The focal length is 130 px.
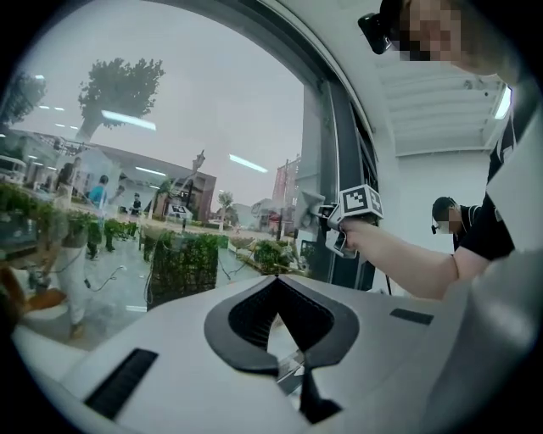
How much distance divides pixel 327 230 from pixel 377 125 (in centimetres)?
175.3

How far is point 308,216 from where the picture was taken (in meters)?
0.396

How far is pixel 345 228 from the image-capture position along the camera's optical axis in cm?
27.8

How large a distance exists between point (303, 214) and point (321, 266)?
0.371 m

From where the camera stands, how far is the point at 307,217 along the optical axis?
39.6 cm

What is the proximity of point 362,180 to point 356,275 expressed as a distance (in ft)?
1.519

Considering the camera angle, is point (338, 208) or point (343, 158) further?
point (343, 158)

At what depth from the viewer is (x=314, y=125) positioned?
76.8 centimetres

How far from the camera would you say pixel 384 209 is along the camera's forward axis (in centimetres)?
110.9

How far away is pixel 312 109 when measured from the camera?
79.0 centimetres

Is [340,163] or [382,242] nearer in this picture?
[382,242]

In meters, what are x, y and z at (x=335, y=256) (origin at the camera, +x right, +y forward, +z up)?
(0.303, 0.570, -0.204)

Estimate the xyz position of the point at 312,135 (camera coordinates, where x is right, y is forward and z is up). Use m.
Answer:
(0.262, 0.752, 0.530)

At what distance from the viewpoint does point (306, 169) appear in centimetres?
69.4

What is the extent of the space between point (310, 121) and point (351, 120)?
283 mm

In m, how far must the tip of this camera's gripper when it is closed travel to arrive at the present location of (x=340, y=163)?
0.707

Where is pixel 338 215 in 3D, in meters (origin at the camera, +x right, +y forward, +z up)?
(0.154, 0.281, -0.003)

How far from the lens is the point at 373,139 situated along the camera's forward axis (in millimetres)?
1197

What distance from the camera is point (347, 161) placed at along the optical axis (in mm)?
598

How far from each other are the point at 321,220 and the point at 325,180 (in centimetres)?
41.0

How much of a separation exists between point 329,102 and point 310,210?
0.928 metres

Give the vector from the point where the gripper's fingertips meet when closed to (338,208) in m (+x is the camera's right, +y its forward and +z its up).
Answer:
(0.150, 0.178, 0.069)
